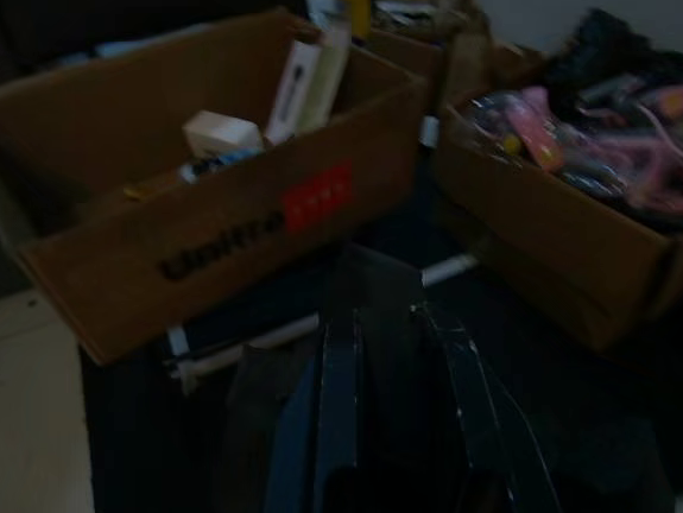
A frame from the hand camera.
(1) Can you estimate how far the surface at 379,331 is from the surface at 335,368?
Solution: 0.023 m
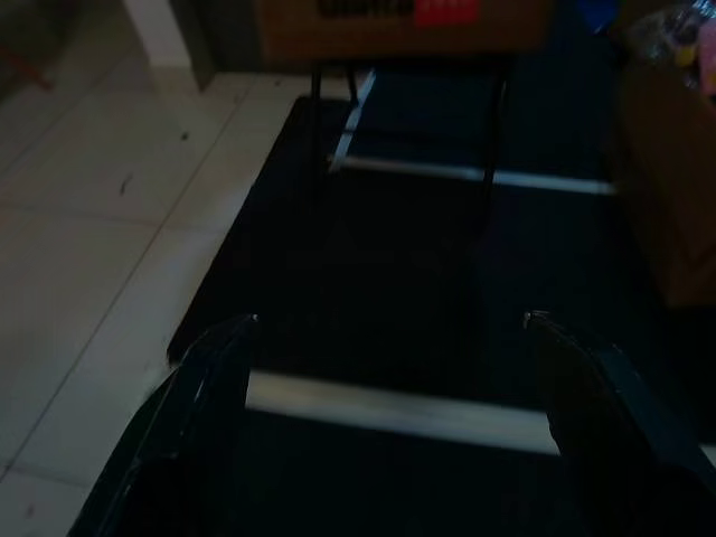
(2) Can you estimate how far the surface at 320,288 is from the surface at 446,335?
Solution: 0.261 m
